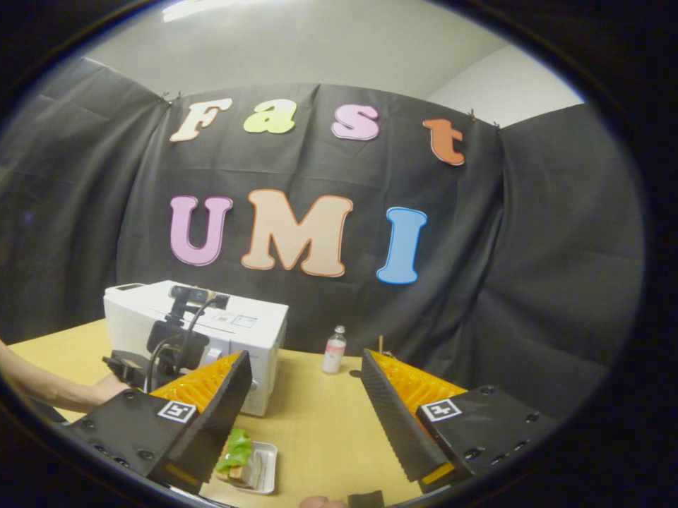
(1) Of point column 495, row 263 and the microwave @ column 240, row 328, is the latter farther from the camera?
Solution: nope
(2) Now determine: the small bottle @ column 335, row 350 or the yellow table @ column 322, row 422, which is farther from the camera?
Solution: Of the small bottle @ column 335, row 350 and the yellow table @ column 322, row 422, the more distant from the viewpoint is the small bottle.
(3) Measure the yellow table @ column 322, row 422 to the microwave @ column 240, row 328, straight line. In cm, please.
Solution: The estimated distance from the microwave @ column 240, row 328 to the yellow table @ column 322, row 422 is 34.2 cm.
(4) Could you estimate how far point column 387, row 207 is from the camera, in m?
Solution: The camera sees point column 387, row 207 at a depth of 0.755 m.
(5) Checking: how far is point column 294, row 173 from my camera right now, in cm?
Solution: Relative to the camera, point column 294, row 173 sits at a depth of 72.5 cm.
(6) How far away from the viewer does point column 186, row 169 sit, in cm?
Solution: Seen from the camera, point column 186, row 169 lies at a depth of 68.3 cm.
